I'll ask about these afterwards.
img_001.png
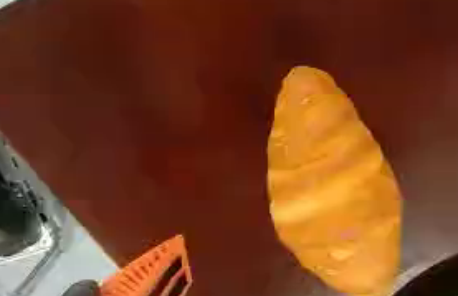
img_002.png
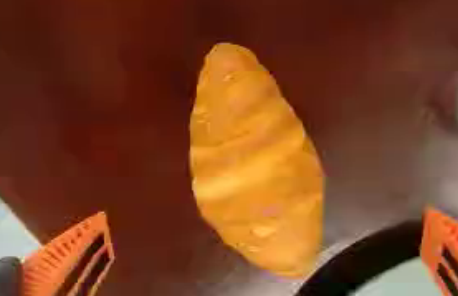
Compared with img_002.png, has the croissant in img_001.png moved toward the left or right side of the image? Right.
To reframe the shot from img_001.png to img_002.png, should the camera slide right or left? Right.
